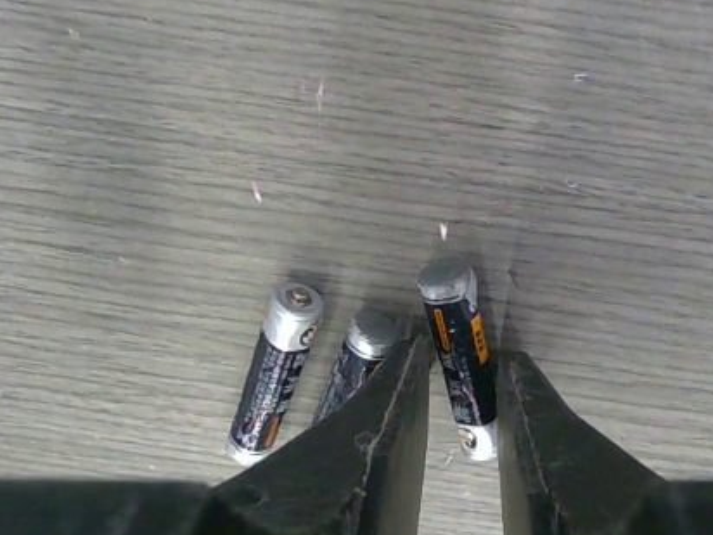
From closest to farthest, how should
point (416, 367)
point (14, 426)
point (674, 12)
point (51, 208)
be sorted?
point (674, 12) → point (416, 367) → point (51, 208) → point (14, 426)

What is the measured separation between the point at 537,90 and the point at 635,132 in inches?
0.71

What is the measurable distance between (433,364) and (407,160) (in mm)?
44

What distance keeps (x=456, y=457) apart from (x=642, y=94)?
88 millimetres

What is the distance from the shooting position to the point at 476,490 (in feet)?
0.55

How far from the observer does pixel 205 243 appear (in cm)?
15.0

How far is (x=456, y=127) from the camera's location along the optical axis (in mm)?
127

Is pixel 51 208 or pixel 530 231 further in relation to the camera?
pixel 51 208

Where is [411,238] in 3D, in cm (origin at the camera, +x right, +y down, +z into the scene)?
(1.1, -0.5, 13.9)

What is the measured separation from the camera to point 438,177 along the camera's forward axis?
132mm

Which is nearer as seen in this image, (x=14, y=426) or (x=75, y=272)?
(x=75, y=272)

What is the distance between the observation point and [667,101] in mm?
116

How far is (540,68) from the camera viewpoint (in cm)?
11.9

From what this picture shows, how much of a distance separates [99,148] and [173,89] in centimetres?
2.0

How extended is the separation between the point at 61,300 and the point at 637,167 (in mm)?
117

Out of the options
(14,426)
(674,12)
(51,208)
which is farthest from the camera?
(14,426)

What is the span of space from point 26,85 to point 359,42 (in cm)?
6.0

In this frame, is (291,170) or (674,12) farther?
(291,170)

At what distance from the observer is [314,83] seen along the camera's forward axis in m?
0.13

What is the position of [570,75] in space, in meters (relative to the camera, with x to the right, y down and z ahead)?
(0.035, -0.031, 0.118)

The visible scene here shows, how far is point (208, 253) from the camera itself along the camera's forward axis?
15.1 cm

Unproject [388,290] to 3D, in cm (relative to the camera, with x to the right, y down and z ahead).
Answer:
(0.7, 0.4, 14.5)

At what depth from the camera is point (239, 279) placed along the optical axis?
15.2 cm
